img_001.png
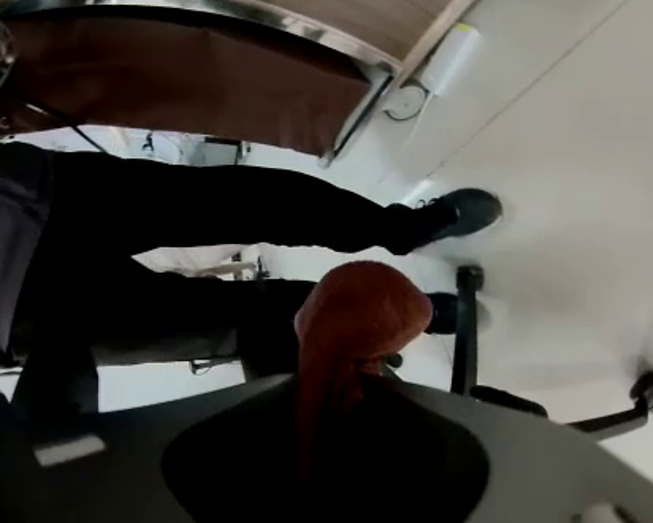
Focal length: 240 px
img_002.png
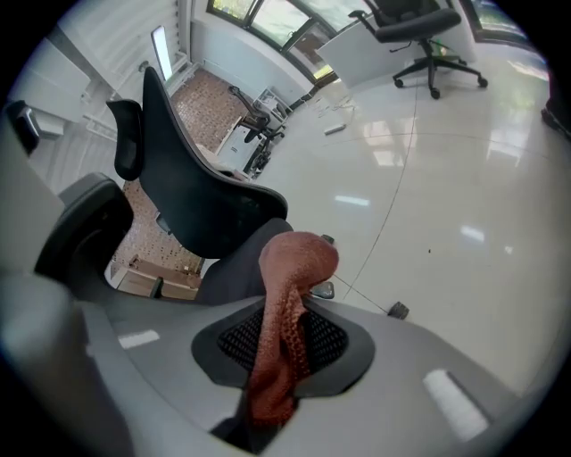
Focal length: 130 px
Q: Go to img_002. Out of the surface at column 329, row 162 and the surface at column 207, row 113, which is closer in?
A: The surface at column 329, row 162
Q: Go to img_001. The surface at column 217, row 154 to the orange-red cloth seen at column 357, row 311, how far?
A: ~350.2 centimetres
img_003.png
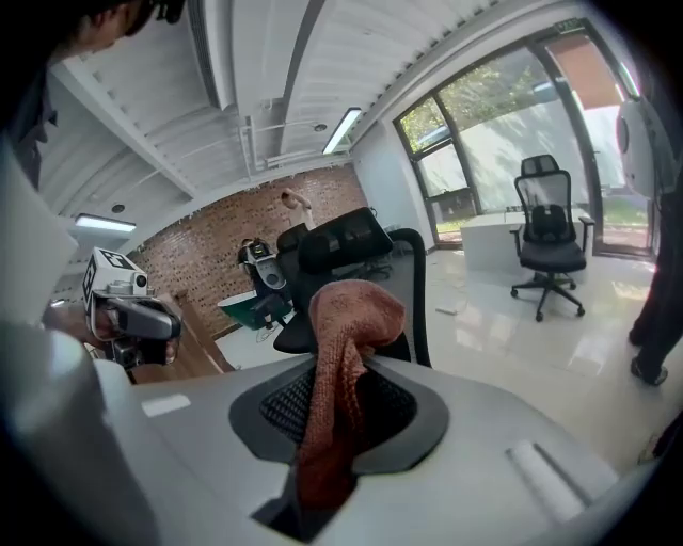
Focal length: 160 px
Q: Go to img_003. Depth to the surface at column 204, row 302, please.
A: ~251.0 centimetres
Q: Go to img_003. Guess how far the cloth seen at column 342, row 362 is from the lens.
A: ~7.9 centimetres
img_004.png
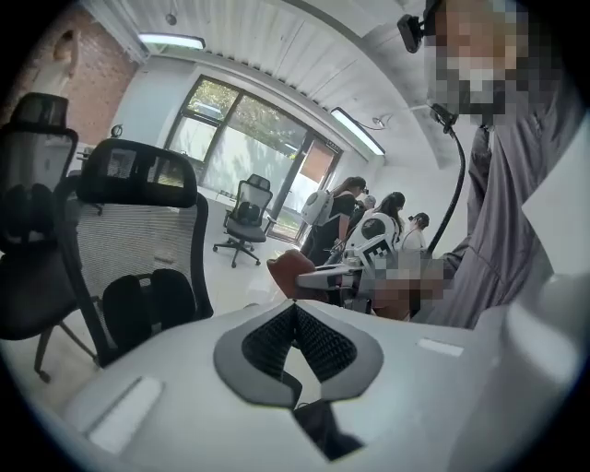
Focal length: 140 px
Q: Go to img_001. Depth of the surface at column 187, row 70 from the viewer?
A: ~34.6 centimetres
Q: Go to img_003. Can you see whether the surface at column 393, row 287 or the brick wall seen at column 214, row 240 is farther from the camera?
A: The brick wall seen at column 214, row 240
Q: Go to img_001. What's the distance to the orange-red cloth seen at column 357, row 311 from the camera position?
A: ~10.2 centimetres
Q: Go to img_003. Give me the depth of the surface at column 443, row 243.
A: ~279.5 centimetres
